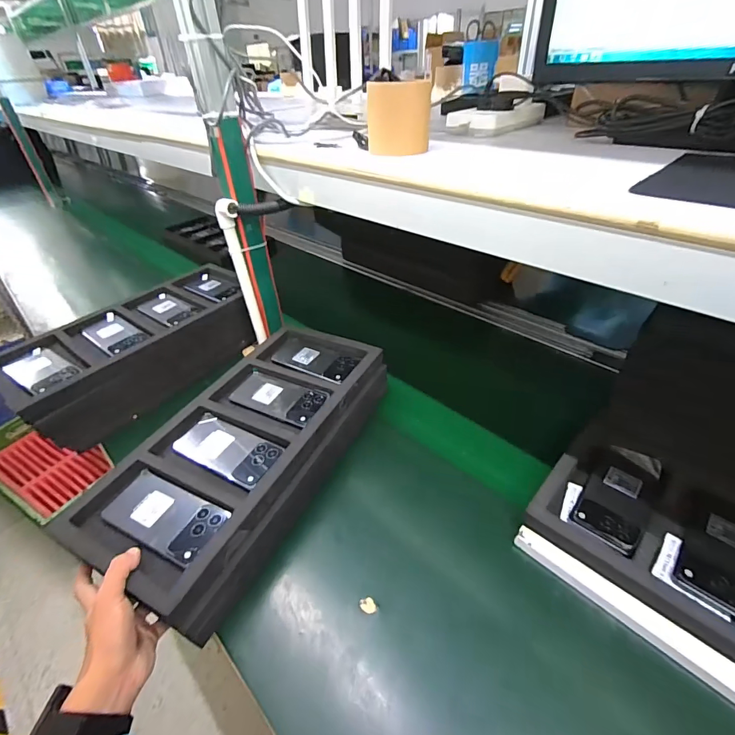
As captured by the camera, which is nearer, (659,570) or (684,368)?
(659,570)

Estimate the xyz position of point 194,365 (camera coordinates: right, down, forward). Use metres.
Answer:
(-0.334, -0.004, 0.758)

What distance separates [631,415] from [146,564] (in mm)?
693

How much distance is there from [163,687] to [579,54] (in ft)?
4.872

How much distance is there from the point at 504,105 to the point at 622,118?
0.184 meters

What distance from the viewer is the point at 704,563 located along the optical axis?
43.6 cm

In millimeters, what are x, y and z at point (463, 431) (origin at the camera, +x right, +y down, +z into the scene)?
(151, 100, 620)

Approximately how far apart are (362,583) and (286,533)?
12.4 cm

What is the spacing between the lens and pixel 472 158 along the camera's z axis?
0.502 m

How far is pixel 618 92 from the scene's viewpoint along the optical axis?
533mm

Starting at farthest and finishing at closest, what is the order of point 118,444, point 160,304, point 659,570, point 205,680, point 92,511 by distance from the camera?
point 205,680 > point 160,304 > point 118,444 > point 92,511 > point 659,570

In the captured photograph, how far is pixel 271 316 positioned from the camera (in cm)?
74.2

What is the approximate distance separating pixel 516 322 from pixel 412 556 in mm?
590

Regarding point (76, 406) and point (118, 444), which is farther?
point (118, 444)

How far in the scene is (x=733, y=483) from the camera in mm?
489

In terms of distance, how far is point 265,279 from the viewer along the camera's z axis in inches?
28.14

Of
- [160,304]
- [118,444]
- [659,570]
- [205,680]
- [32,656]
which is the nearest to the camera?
[659,570]

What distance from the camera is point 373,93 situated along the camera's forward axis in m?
0.479

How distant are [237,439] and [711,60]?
0.749 m

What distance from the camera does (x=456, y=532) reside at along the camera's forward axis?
55.1 centimetres

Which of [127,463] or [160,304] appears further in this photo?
[160,304]

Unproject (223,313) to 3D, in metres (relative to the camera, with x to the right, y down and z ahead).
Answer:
(-0.280, -0.105, 0.768)

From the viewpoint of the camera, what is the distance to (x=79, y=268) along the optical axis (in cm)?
200.9
